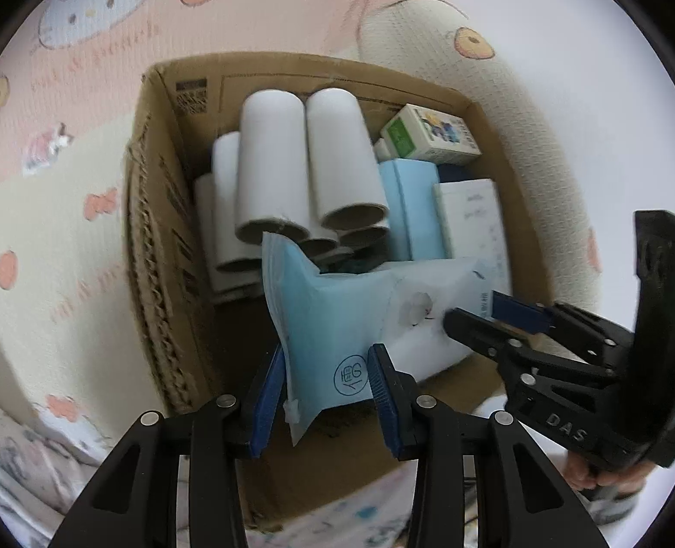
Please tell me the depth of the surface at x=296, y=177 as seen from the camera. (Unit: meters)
0.135 meters or so.
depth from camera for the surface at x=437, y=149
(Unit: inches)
About 7.3 inches.
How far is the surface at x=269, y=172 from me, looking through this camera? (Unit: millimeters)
Around 128 millimeters.
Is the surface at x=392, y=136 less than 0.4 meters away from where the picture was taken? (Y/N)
Y
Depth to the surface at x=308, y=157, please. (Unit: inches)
Close to 5.8 inches.
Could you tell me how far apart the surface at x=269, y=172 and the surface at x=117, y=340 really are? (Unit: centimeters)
Roughly 23.3 centimeters in a straight line.
